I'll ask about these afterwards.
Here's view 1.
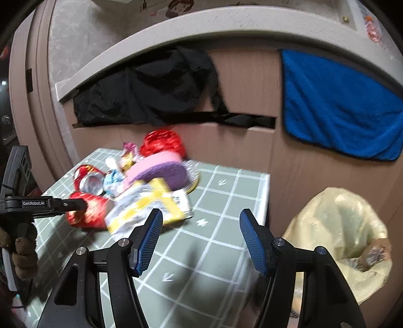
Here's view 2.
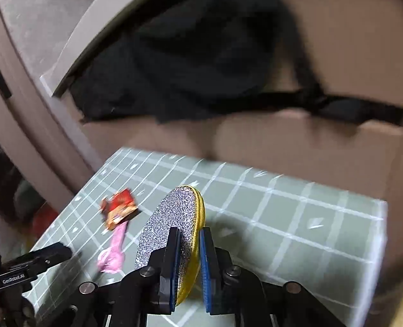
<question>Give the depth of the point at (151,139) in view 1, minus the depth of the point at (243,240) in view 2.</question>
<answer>5.4 in</answer>
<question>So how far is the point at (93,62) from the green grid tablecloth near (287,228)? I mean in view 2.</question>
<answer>~17.4 in</answer>
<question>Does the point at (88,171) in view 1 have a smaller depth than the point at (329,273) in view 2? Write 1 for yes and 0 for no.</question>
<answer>0</answer>
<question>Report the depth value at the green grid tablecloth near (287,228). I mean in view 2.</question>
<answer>~7.8 in</answer>
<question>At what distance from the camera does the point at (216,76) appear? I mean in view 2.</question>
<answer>~8.3 in</answer>
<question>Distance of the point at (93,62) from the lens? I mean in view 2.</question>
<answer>~12.6 in</answer>
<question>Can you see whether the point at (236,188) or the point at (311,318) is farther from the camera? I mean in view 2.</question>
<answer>the point at (236,188)</answer>
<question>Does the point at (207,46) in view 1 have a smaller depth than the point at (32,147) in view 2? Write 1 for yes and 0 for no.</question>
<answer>1</answer>
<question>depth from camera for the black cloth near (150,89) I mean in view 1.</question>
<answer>~12.2 in</answer>
